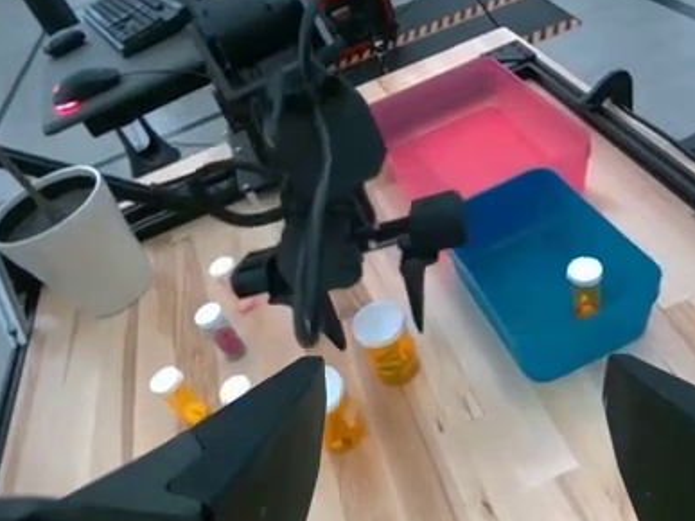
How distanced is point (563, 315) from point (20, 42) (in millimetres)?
4733

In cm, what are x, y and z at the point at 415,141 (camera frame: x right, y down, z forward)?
(9.7, -16.6, 80.6)

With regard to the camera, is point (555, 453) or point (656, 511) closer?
point (656, 511)

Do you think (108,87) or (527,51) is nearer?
(527,51)

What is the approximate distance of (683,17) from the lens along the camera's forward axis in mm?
2412

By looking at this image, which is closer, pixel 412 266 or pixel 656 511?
pixel 656 511

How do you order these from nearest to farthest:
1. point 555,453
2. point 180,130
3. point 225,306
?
point 555,453
point 225,306
point 180,130

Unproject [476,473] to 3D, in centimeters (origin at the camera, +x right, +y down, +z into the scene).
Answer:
(9.8, 16.1, 42.9)

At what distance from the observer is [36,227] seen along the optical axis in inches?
28.37

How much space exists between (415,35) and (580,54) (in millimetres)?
946

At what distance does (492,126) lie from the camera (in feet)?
2.524

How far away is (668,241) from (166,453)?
0.556m

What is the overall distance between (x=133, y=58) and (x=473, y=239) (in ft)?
3.643

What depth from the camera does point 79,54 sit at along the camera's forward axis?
1.540 metres

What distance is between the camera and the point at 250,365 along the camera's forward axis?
1.983 ft

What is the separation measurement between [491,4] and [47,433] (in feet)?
10.258

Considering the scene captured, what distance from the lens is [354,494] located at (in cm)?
45.0

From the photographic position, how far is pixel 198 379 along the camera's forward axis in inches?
24.36

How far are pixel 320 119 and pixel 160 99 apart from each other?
1.060 meters

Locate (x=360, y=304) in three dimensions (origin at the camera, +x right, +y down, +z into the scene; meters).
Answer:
(0.015, 0.047, 0.623)

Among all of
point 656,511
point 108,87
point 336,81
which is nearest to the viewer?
point 656,511

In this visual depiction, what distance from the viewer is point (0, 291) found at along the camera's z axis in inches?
29.67

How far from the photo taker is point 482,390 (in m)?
0.478
